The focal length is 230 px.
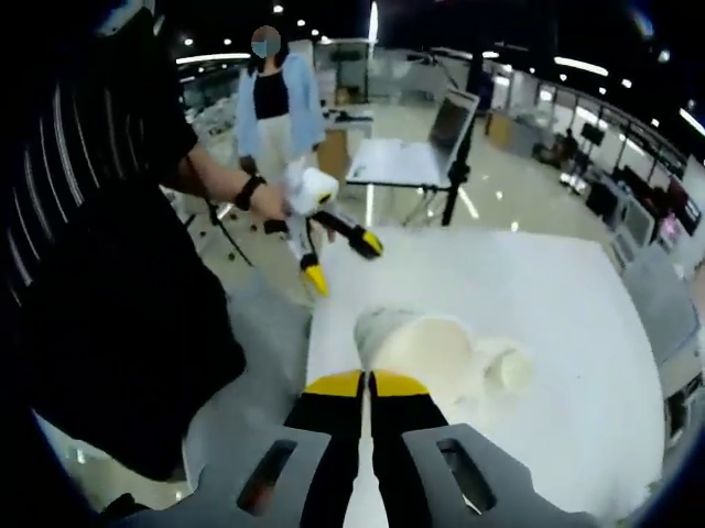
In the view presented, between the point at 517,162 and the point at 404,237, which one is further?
the point at 517,162

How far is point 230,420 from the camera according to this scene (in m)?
0.229

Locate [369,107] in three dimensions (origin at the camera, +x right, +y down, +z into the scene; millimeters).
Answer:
(128, -3959, 4788)

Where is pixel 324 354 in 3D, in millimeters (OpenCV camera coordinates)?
(-73, 160, 401)

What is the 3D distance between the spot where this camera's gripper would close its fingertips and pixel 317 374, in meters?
0.296

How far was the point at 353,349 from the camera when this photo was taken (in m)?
0.411

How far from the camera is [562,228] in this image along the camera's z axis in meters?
2.159

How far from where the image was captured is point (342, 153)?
1.688 meters

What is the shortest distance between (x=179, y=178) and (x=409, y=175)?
53.0cm

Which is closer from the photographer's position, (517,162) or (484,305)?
(484,305)

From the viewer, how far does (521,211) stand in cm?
230.3

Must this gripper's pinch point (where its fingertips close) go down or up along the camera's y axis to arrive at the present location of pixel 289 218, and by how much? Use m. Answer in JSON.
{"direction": "up", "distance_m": 0.130}

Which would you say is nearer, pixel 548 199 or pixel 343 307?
pixel 343 307

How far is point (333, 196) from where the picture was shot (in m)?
0.330

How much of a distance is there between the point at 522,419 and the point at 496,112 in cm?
539.9

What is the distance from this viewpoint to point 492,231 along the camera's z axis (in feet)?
2.164

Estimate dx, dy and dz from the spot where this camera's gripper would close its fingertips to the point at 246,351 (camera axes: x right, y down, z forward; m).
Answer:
(-0.185, 0.069, 0.169)

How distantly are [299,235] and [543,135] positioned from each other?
5.504m

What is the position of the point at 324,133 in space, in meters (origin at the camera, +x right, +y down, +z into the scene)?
(-0.235, -0.786, 1.197)

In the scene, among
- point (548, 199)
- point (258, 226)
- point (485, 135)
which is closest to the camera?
point (258, 226)

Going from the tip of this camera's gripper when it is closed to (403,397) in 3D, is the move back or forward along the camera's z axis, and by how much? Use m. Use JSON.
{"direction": "back", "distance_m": 0.045}

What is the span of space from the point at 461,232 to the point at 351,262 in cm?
34.1

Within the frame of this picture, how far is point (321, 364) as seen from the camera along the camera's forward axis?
38.8 cm

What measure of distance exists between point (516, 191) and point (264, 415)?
349.7 cm

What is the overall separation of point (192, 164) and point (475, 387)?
1.960 ft

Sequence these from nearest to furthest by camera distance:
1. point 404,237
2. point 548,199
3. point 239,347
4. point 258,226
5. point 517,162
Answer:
point 239,347 → point 404,237 → point 258,226 → point 548,199 → point 517,162

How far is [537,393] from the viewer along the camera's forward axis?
325 mm
